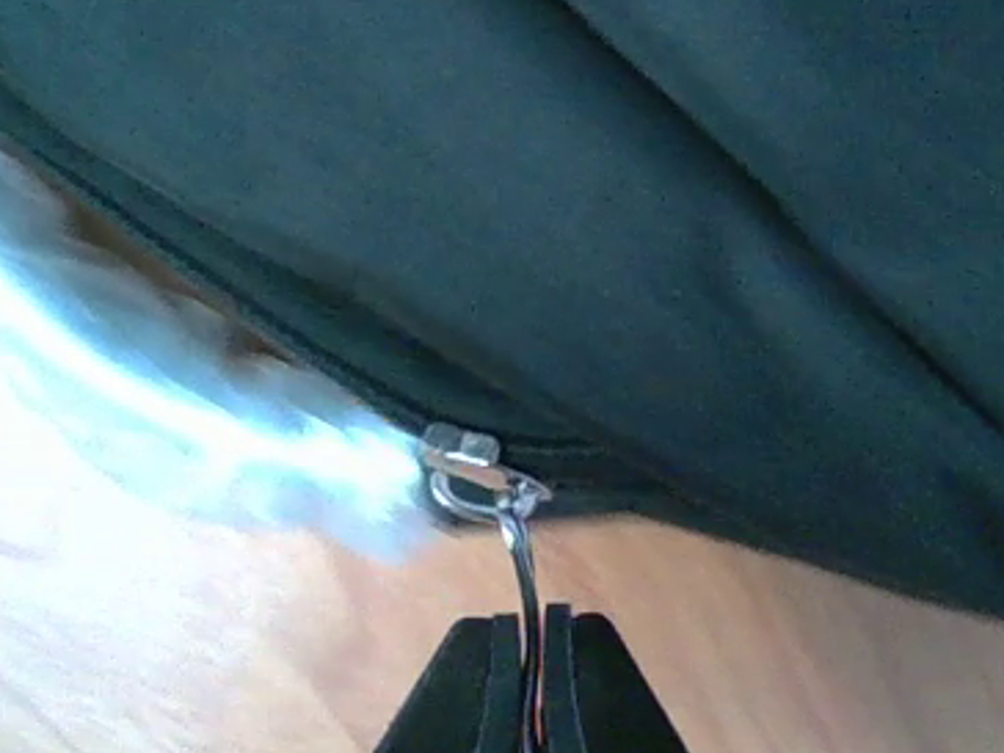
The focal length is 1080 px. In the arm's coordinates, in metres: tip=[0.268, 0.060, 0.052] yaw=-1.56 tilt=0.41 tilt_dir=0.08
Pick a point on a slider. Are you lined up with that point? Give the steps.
Slider: at (464, 464)
Where the gripper would land: (541, 544)
Gap right in the picture ~ -0.009 m
Gap up in the picture ~ 0.010 m
Picture right, in the arm's axes = (cos(yaw), sin(yaw)) = (cos(-1.56), sin(-1.56)) = (0.011, -1.000)
Picture up, in the arm's axes = (-sin(yaw), cos(yaw)) = (1.000, 0.011)
Move = gap right * picture right + gap up * picture up = -0.009 * (0.011, -1.000) + 0.010 * (1.000, 0.011) = (0.010, 0.009) m
New position = tip + move = (0.268, 0.060) + (0.010, 0.009) = (0.278, 0.069) m
Distance to move = sqrt(0.010**2 + 0.009**2) = 0.013 m
Lined up (within 0.02 m)? 0.013 < 0.02, so yes
